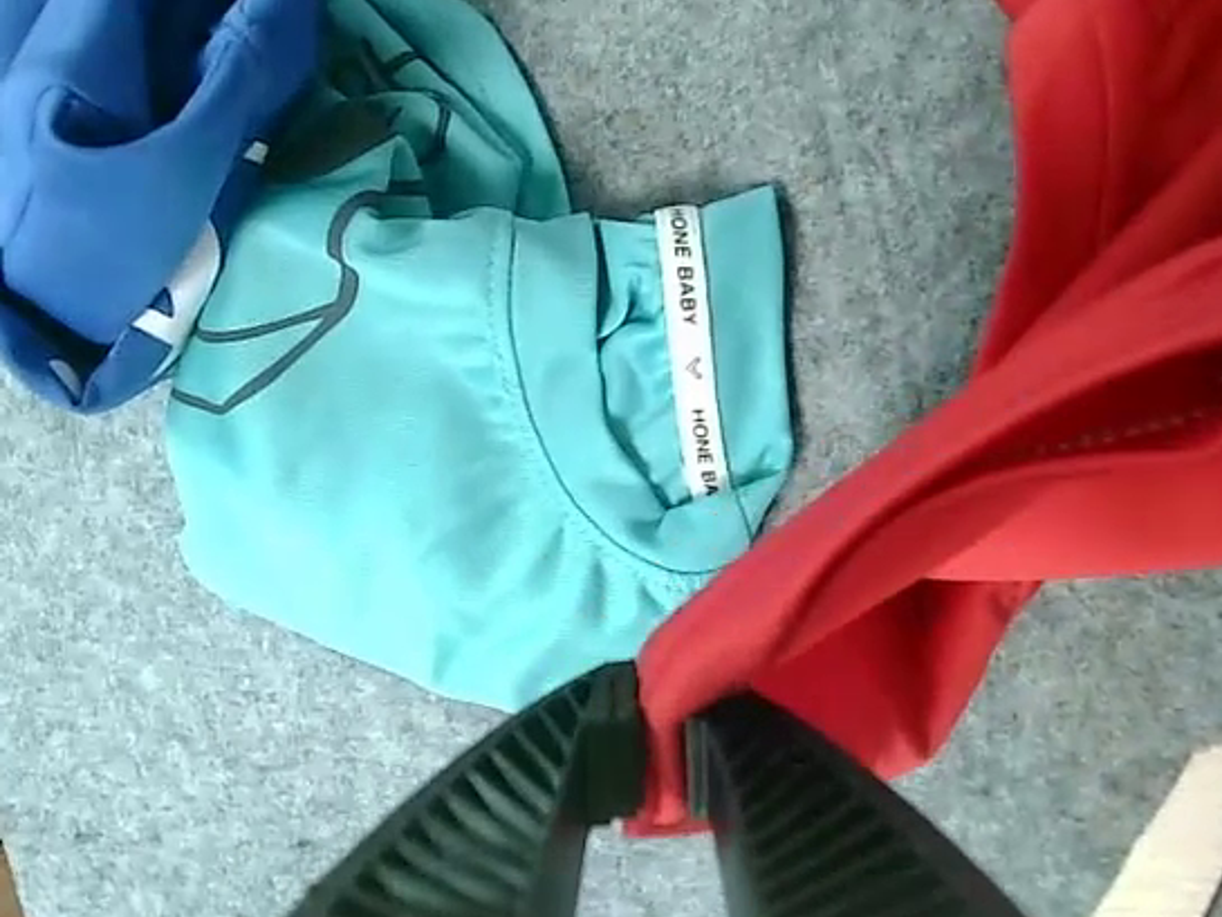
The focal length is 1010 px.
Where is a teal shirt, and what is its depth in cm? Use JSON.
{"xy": [451, 460], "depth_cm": 24.5}
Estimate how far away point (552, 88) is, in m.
0.253
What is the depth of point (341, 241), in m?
0.223
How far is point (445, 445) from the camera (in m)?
0.245
